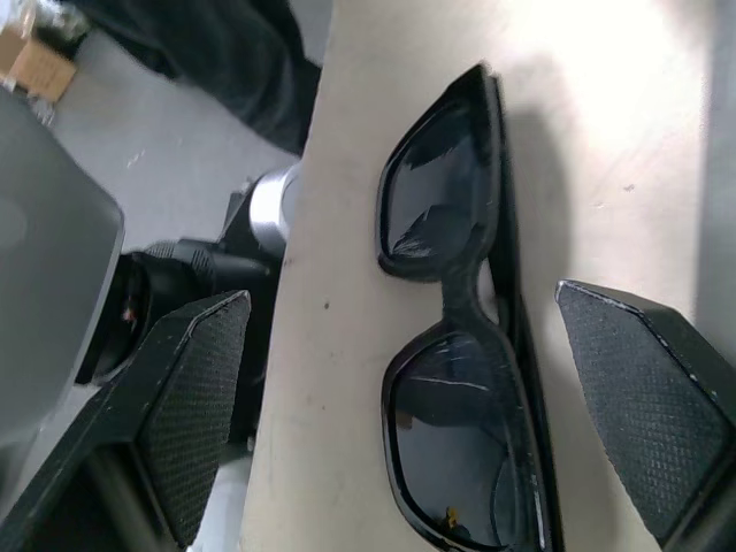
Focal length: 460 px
What is the distance between the surface at (285,489) and the surface at (353,355), measured point to point?
approximately 2.1 in
What is the distance between the surface at (262,189) and the surface at (537,487), measured point to point?
approximately 12.0 in
What is the distance between the surface at (319,163) and the surface at (393,212), measured point to point?
approximately 2.0 in
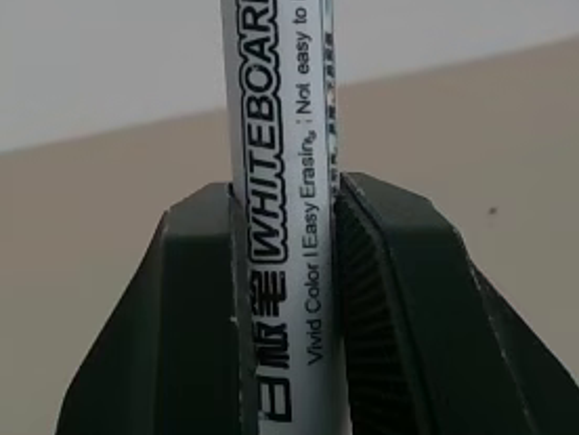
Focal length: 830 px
What is the distance between the surface at (229,312) and the surface at (347,280), measured point to point?
approximately 0.9 in
What is the distance between the surface at (252,188) and the surface at (231,59), measured point to point?
approximately 0.6 in
What is the distance between the surface at (221,188) and the surface at (422,330), measured point to point?
approximately 1.3 in
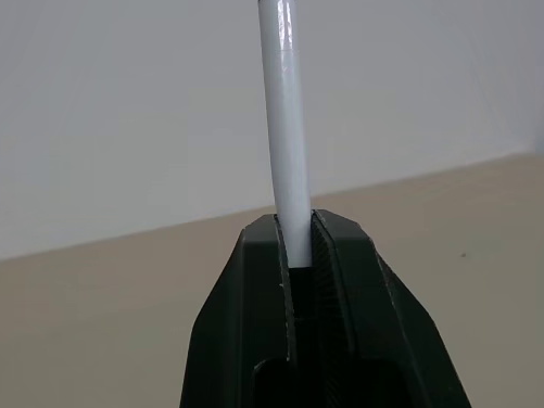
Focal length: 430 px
What is the distance between the surface at (372,273) and the surface at (261,17), measured point to point?
approximately 2.4 in
What is the distance between the surface at (354,256) and the surface at (276,143), measured point to point?
approximately 1.2 in
What is the distance between the surface at (298,188) and the surface at (263,278), measured point to point?
approximately 1.0 in
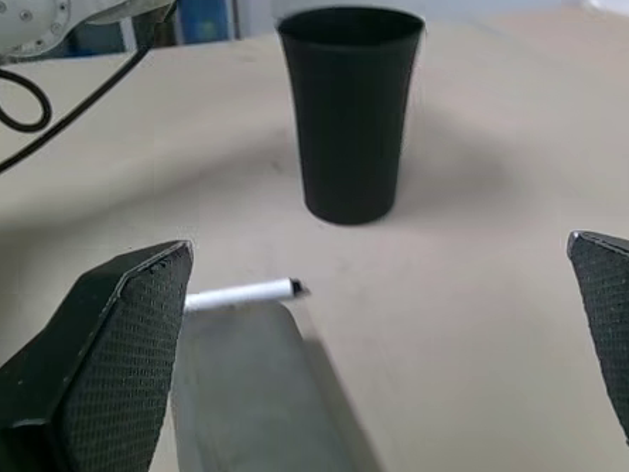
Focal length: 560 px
What is the distance between the surface at (33,36) and the surface at (40,419), measured point to point?
approximately 11.7 in
What is the distance between the surface at (294,215) and the surface at (328,207), measured point to point?
approximately 1.0 in
What is the distance between the surface at (233,325) and the surface at (510,170), measured point to point?
approximately 9.9 in
